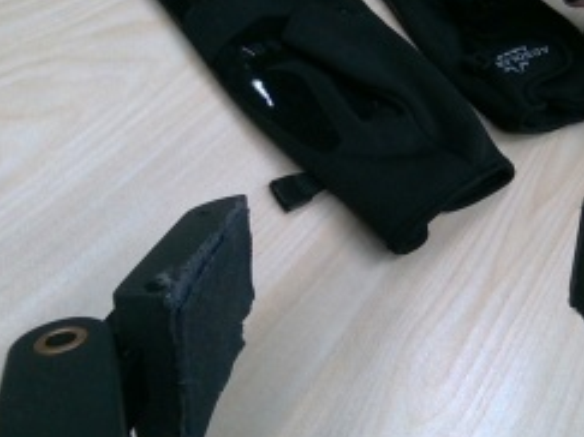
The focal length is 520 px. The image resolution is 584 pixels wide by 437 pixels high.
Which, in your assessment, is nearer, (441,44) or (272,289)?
(272,289)

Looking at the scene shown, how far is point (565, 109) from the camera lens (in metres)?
0.25

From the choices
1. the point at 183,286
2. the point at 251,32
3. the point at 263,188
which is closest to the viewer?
the point at 183,286

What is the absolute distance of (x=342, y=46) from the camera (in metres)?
0.23

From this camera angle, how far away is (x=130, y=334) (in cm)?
7.3

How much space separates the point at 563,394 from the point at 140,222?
16.7cm

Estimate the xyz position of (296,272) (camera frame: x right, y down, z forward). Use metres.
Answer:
(0.002, 0.019, 0.190)

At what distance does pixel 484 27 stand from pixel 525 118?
5.9 centimetres

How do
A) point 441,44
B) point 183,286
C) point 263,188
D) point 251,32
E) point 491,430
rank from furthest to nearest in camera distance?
point 441,44 → point 251,32 → point 263,188 → point 491,430 → point 183,286

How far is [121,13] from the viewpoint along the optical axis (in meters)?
0.23

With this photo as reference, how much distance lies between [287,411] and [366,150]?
0.330ft

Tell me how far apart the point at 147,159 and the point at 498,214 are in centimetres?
14.7

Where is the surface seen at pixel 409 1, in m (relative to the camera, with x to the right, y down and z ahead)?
(0.062, -0.115, 0.266)

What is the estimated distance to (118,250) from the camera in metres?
0.18

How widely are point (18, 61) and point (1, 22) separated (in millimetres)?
20

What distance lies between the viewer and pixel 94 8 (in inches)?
8.99

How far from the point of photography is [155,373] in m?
0.07

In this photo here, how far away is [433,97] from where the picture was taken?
22.8cm

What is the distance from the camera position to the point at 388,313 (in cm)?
18.9

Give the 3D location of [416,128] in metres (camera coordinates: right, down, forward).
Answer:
(0.054, -0.039, 0.218)

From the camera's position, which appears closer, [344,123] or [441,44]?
[344,123]

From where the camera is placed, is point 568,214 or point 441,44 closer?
point 568,214

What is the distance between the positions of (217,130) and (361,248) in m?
0.07
